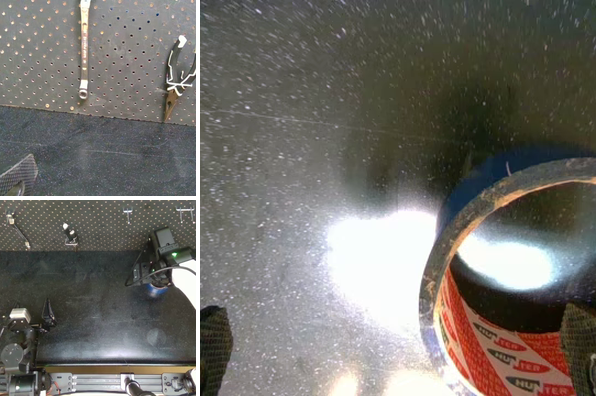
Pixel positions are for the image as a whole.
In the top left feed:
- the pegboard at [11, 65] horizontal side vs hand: left
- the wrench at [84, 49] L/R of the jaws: left
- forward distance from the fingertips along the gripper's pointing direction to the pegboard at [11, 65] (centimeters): 24.7
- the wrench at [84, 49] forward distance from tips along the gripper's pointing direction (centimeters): 24.3
